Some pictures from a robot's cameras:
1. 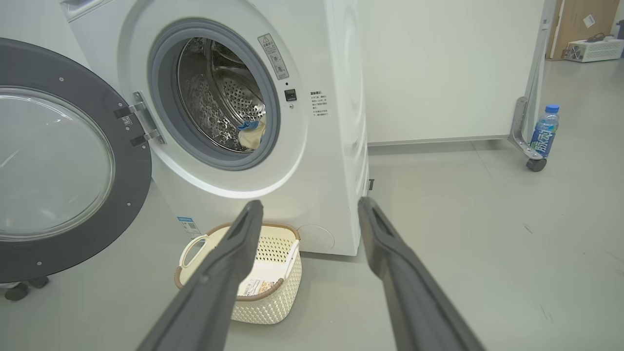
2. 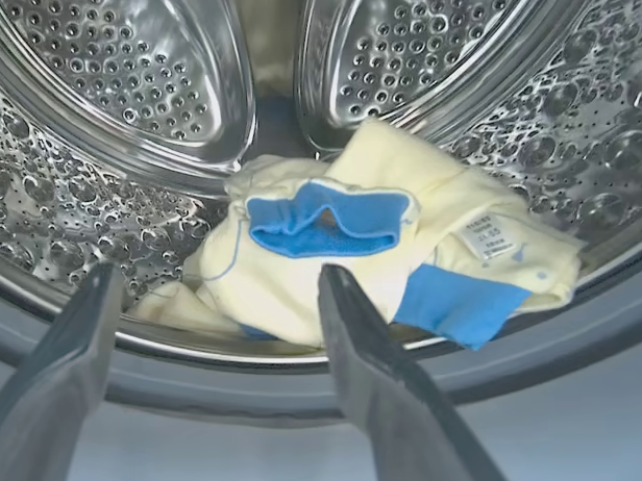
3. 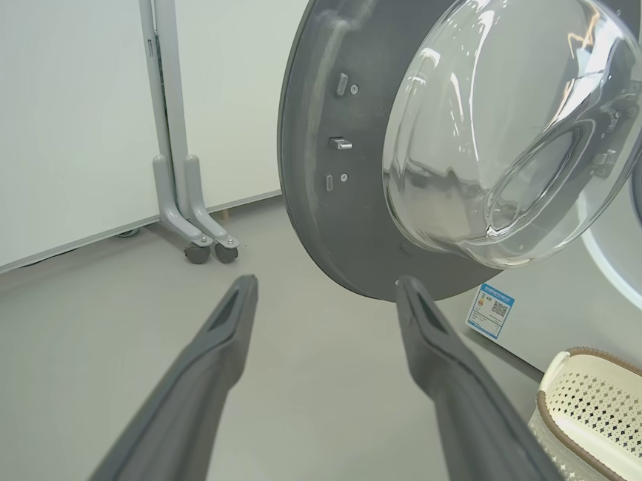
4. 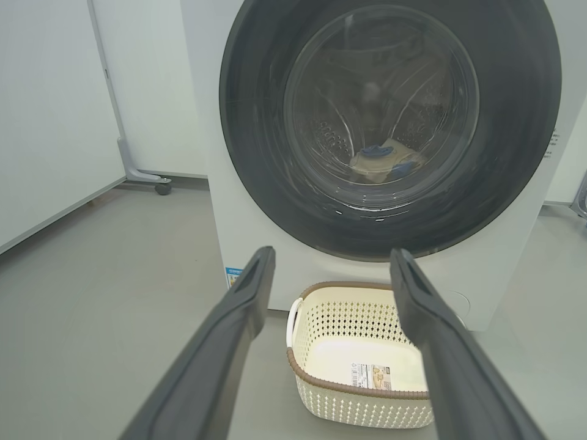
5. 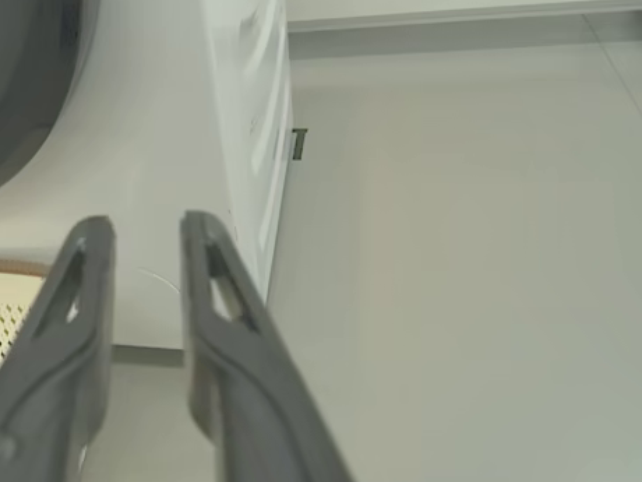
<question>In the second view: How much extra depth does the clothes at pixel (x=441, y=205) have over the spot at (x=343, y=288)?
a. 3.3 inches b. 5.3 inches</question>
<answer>b. 5.3 inches</answer>
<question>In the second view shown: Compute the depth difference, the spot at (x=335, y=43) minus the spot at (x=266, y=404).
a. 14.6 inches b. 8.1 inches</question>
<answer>b. 8.1 inches</answer>
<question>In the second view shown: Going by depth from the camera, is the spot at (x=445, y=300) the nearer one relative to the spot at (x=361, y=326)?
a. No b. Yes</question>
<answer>a. No</answer>
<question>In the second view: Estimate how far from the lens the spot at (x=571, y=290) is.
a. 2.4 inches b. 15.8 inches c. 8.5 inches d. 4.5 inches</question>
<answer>c. 8.5 inches</answer>
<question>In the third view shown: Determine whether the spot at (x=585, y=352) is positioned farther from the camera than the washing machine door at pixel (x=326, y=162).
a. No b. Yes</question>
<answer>b. Yes</answer>
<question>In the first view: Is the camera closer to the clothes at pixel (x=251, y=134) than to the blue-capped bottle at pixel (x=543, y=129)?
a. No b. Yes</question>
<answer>b. Yes</answer>
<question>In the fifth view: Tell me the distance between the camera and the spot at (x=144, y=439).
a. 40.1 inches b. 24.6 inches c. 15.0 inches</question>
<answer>b. 24.6 inches</answer>
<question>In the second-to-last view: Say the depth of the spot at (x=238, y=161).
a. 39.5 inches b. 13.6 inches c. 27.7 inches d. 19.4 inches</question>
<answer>d. 19.4 inches</answer>
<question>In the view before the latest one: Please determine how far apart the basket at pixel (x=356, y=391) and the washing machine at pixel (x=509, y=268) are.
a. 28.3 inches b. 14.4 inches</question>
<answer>b. 14.4 inches</answer>
